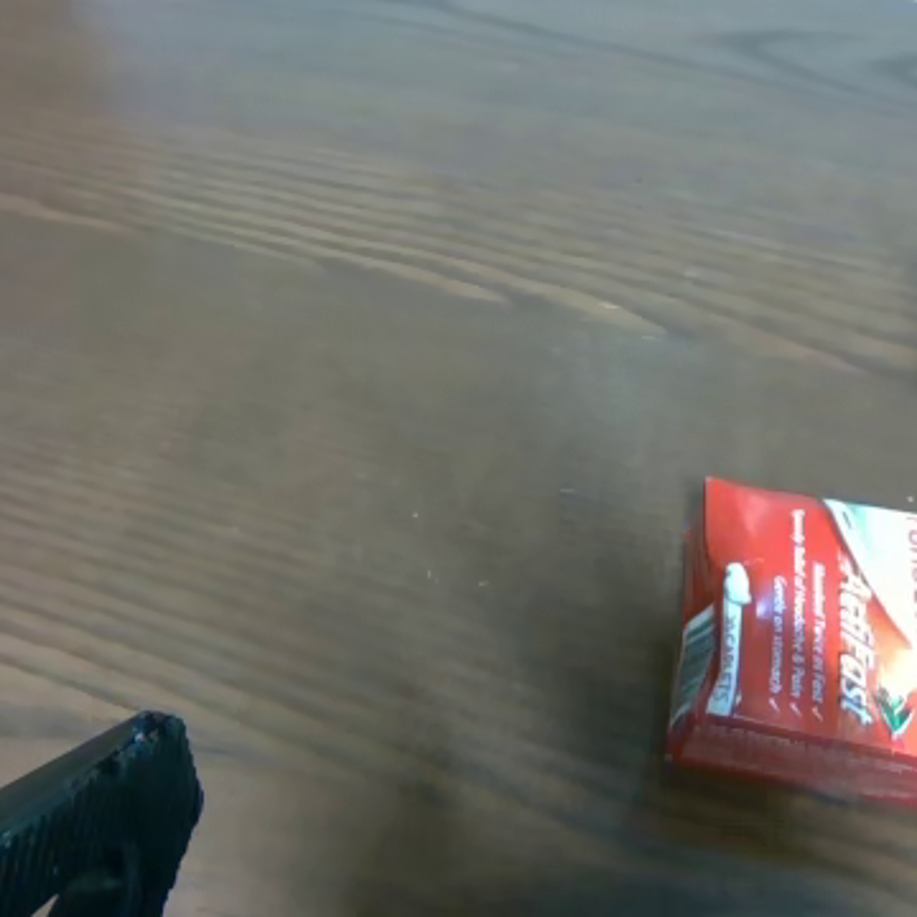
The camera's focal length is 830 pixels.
how far forward along the approach axis is the red box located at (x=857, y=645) relative to the finger tips
Answer in m.
0.087 m
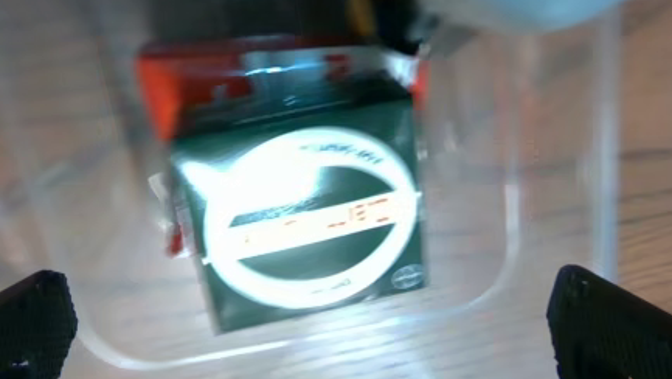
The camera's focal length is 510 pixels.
how far forward along the approach axis is the small green box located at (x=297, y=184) relative to the finger tips
Answer in m.
0.048 m
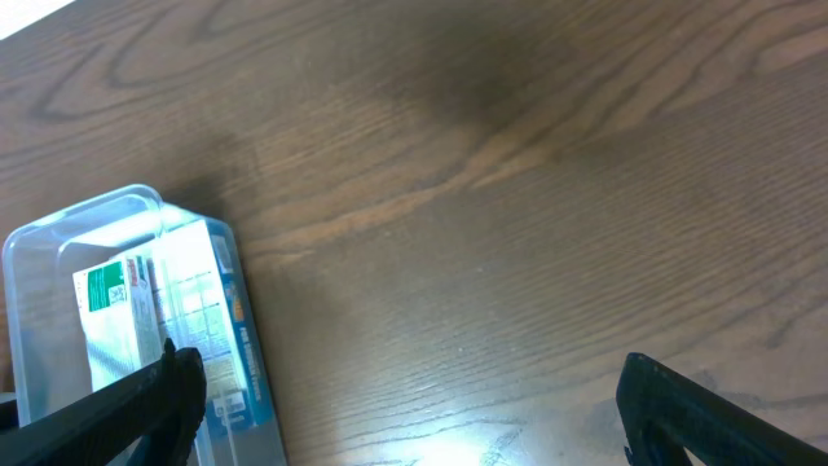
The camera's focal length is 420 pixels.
how far forward along the approach axis is the container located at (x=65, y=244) relative to the finger tips
Answer in m.
0.212 m
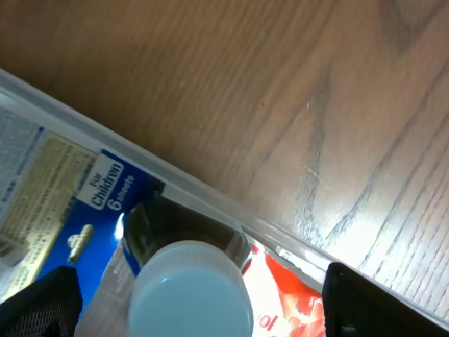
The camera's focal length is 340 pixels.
how far forward along the approach axis is the red packet relative to the finger tips
Answer in m.
0.052 m
